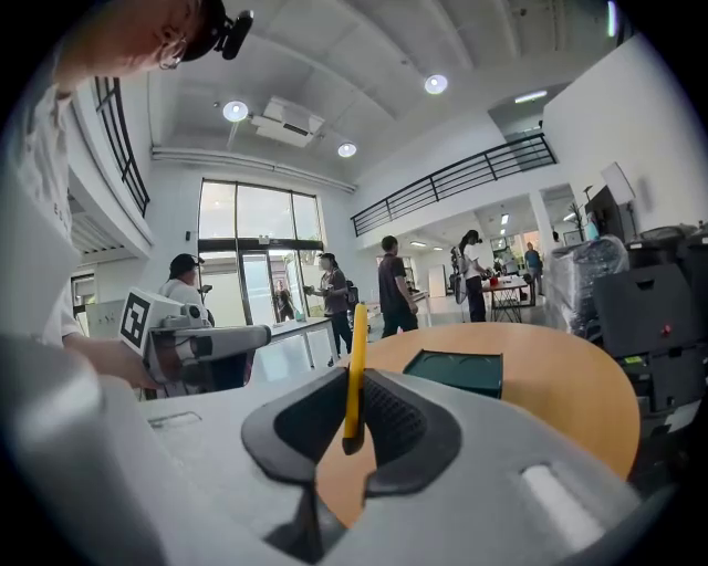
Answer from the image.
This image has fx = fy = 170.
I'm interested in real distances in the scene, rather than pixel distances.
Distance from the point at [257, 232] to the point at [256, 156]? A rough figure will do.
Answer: 2.0 metres
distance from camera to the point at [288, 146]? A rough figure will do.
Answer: 3.8 metres
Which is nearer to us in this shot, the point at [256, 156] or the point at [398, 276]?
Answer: the point at [398, 276]
